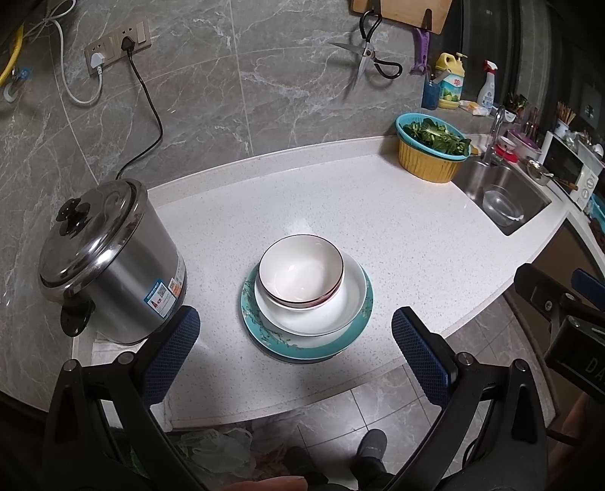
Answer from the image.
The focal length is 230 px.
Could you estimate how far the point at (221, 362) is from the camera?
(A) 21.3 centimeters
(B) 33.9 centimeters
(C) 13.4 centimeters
(B) 33.9 centimeters

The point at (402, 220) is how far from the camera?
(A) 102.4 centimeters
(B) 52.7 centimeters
(B) 52.7 centimeters

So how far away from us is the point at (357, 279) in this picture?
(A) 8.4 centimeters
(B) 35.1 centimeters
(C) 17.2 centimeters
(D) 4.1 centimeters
(B) 35.1 centimeters

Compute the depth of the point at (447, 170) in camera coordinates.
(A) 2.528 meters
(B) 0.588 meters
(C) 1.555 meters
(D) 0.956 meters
(B) 0.588 meters

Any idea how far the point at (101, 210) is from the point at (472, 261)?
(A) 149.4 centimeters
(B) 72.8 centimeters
(B) 72.8 centimeters

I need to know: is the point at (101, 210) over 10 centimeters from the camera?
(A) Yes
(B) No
(A) Yes

